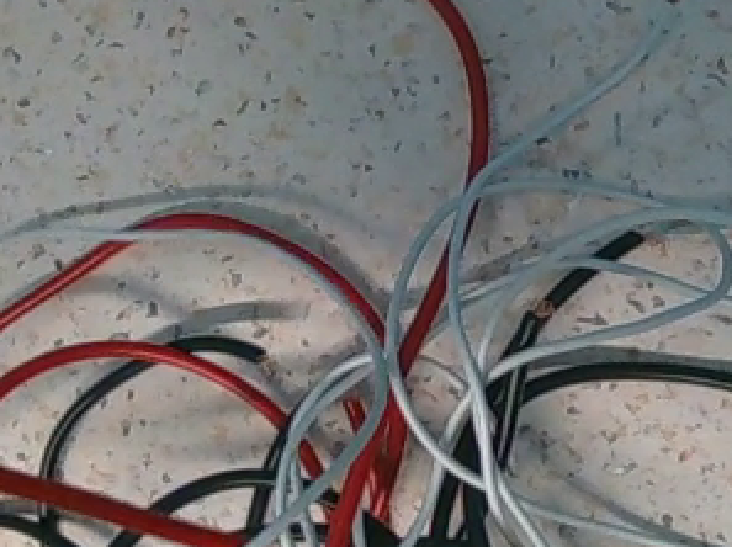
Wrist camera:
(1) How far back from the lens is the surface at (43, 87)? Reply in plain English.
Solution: The depth of the surface at (43, 87) is 0.21 m.
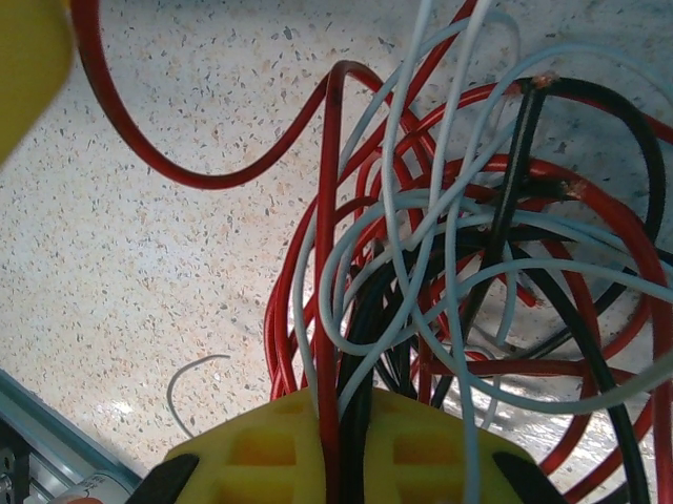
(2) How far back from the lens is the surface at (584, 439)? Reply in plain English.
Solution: The depth of the surface at (584, 439) is 0.13 m.
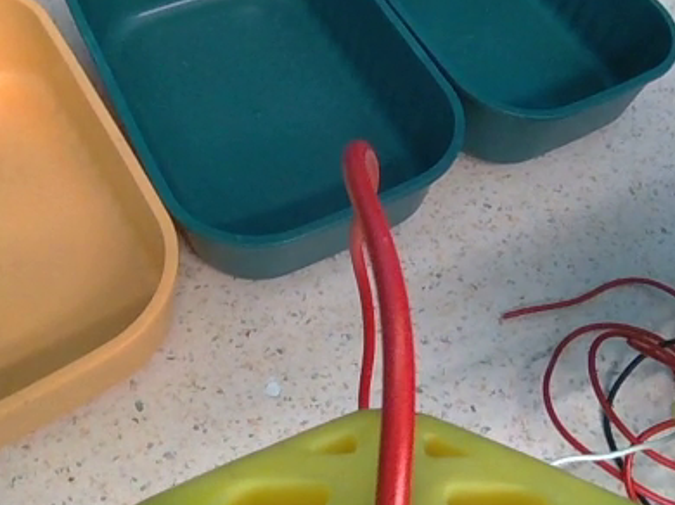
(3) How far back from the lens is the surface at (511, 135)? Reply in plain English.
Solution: The depth of the surface at (511, 135) is 0.38 m.
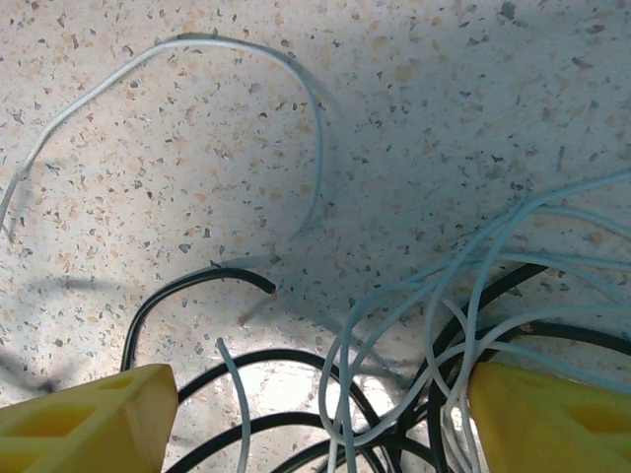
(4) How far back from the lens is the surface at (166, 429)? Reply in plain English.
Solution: The depth of the surface at (166, 429) is 0.09 m.
